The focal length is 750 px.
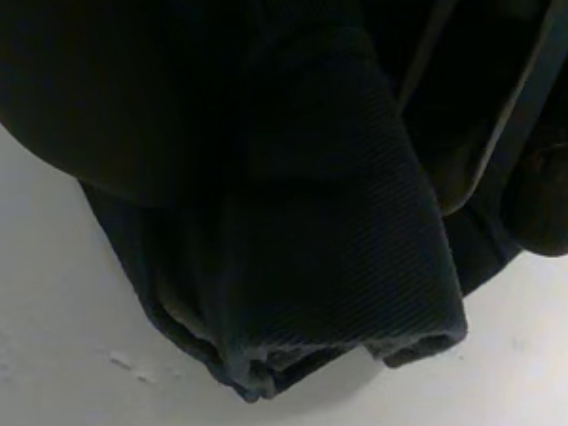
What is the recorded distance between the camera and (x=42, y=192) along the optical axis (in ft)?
0.420

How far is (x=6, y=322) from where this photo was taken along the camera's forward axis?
11.9 cm

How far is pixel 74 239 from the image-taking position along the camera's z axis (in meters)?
0.128

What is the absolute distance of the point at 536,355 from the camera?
0.158 meters

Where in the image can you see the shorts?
(309, 239)

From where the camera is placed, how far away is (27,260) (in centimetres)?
12.4

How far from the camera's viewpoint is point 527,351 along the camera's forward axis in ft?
0.515

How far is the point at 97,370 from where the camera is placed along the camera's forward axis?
0.400 ft

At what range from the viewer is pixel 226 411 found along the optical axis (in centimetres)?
12.7
